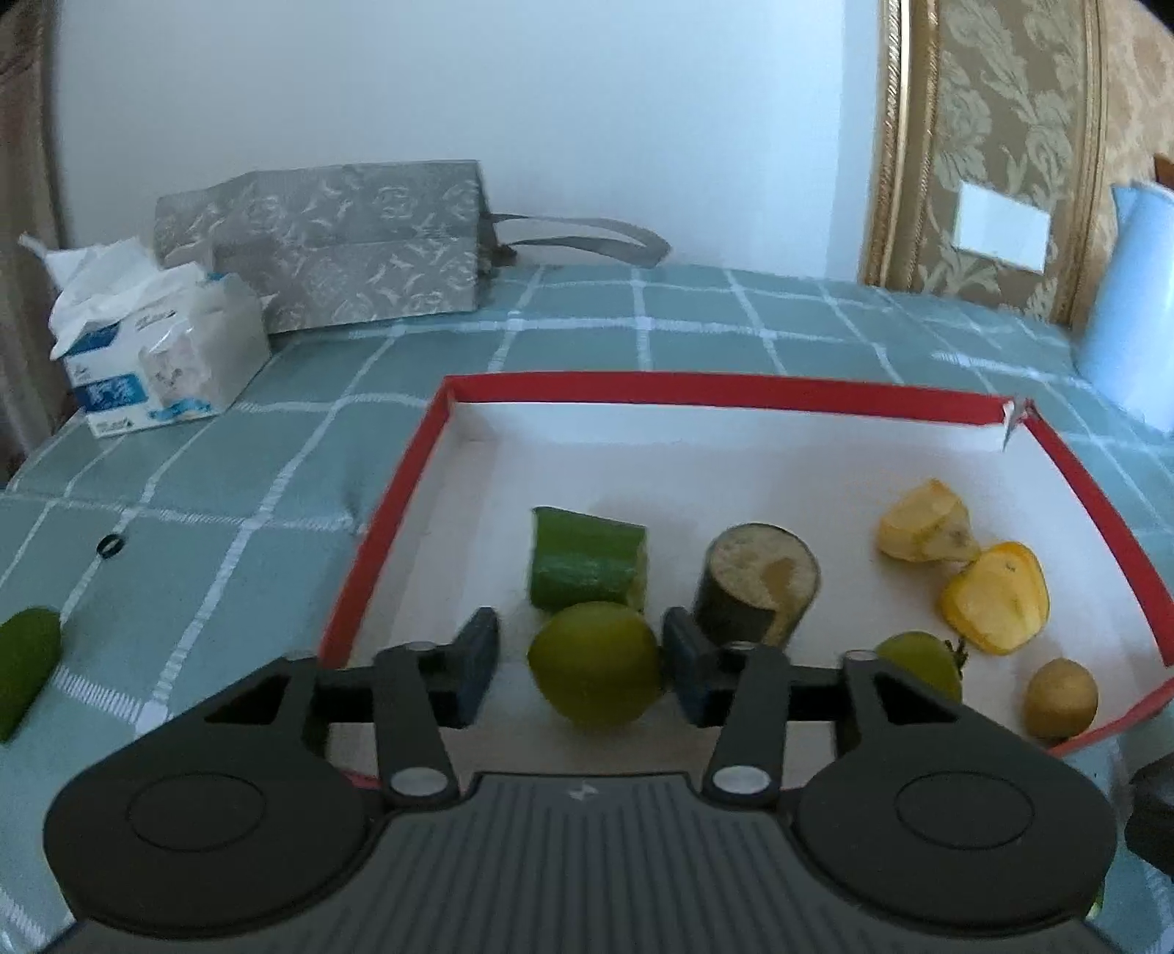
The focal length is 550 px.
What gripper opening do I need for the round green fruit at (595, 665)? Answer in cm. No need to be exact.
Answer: Approx. 3 cm
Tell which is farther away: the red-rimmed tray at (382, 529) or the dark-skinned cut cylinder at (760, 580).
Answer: The red-rimmed tray
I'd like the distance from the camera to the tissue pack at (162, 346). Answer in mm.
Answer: Approx. 257 mm
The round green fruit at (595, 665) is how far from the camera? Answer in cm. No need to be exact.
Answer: Approx. 13 cm
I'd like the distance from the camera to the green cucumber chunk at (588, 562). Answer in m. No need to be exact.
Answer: Approx. 0.16 m
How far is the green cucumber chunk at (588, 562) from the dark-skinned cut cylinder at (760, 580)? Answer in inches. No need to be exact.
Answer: Approx. 2 in
